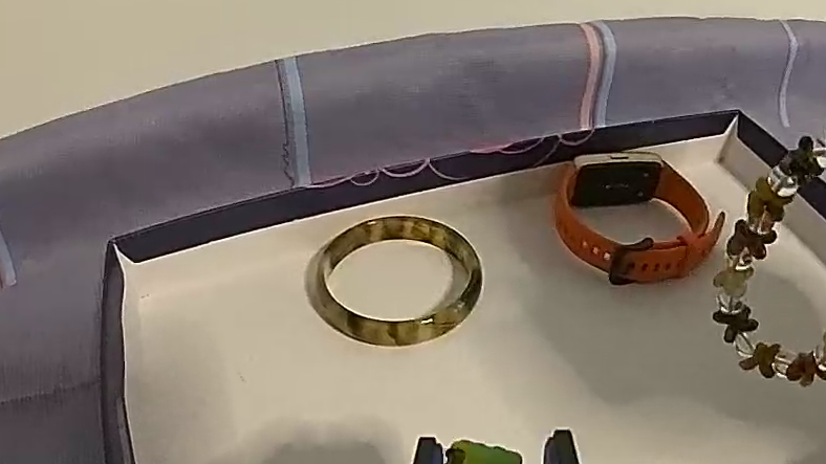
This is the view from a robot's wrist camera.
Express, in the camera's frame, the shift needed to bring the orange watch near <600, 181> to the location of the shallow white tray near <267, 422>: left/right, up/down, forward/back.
left by 12.1 cm, down by 9.2 cm and back by 8.0 cm

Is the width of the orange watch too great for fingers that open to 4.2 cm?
yes

